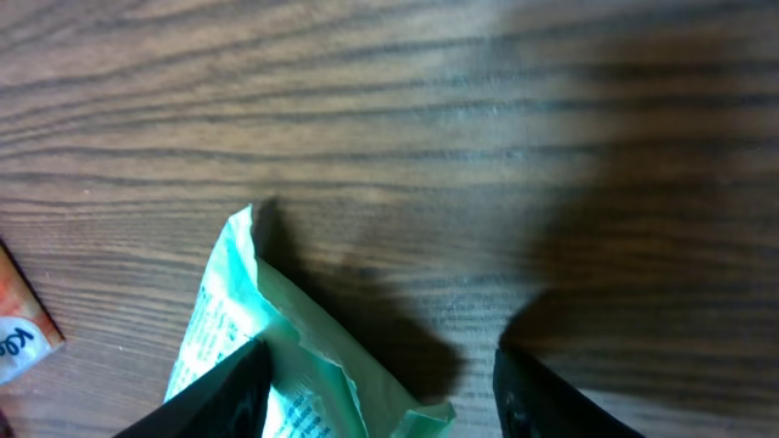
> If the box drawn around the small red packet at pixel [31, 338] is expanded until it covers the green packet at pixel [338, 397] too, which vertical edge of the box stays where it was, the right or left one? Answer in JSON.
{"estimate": "left"}
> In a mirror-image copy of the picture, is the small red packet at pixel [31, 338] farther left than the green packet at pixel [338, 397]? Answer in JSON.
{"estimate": "no"}
